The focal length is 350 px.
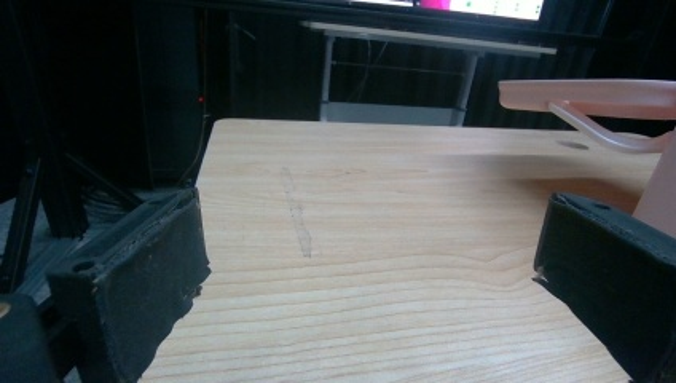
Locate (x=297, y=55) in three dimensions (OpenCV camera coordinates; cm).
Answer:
(-12.8, -42.7, 107.8)

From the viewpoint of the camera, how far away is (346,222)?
254mm

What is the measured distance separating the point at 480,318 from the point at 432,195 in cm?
14.5

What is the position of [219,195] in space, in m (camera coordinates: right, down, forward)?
(-0.094, 0.003, 0.273)

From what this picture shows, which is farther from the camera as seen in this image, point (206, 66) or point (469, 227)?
point (206, 66)

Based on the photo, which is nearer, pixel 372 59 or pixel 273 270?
pixel 273 270

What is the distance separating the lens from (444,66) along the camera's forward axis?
1.214 metres

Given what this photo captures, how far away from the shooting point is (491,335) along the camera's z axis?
17.0 cm

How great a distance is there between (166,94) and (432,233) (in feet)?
3.424

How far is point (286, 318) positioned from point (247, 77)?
102.9 cm

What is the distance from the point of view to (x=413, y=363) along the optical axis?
152 mm

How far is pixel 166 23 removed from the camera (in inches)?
38.18

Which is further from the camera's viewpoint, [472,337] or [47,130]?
[47,130]

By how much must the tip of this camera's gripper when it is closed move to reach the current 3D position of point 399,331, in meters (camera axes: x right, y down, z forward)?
(0.020, 0.060, 0.054)

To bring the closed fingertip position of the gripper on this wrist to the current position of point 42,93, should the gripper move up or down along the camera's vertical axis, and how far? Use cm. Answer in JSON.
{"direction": "up", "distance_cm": 22.1}

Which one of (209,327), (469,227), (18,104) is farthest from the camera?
(18,104)

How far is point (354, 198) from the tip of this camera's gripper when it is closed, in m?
0.176

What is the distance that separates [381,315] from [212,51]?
102.6 cm

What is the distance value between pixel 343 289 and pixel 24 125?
938 mm

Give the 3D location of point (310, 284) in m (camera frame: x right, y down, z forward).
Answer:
(-0.016, 0.051, 0.191)

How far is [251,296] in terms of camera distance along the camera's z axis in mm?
180

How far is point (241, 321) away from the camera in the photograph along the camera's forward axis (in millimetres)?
164

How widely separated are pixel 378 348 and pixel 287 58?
1.058m

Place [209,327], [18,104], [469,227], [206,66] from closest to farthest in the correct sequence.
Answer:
[209,327] → [469,227] → [18,104] → [206,66]

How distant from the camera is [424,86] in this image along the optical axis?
4.069 ft

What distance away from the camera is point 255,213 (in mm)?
254

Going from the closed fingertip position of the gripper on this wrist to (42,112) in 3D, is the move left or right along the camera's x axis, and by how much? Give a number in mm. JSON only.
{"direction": "left", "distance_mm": 672}
